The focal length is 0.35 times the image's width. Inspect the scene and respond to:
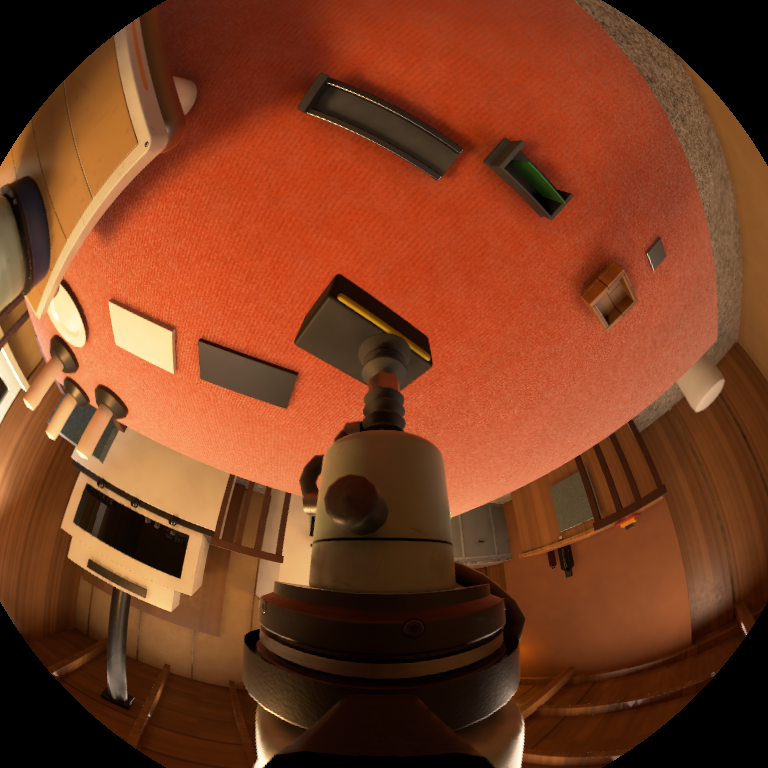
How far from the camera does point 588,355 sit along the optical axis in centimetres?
50.1

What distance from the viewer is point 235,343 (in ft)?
1.611

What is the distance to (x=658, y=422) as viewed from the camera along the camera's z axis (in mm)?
2112

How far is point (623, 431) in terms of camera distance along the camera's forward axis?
1946 millimetres

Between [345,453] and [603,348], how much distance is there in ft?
2.248

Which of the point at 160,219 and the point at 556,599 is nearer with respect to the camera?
the point at 160,219

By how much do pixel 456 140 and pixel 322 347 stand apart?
351mm

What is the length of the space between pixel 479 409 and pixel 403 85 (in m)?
0.673

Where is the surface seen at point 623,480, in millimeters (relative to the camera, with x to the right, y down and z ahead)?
(2377, 958, 1755)

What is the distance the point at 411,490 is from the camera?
2.39 inches

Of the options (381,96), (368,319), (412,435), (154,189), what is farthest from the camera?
(154,189)

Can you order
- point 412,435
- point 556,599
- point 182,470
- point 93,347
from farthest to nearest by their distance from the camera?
point 556,599 > point 182,470 > point 93,347 > point 412,435

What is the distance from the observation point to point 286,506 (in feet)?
5.057

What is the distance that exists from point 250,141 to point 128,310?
1.509 feet

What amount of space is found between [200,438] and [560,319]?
3.664ft

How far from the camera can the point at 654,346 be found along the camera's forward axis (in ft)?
1.511

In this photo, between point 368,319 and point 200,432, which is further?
point 200,432

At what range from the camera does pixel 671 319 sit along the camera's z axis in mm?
391

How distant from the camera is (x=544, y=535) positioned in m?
2.285

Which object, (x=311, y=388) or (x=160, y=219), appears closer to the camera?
(x=160, y=219)

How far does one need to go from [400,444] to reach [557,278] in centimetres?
47.9

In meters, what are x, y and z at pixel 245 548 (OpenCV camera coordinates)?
(-0.820, 0.974, 1.217)

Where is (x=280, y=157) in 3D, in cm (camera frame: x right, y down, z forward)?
(-14.3, -31.2, 25.3)
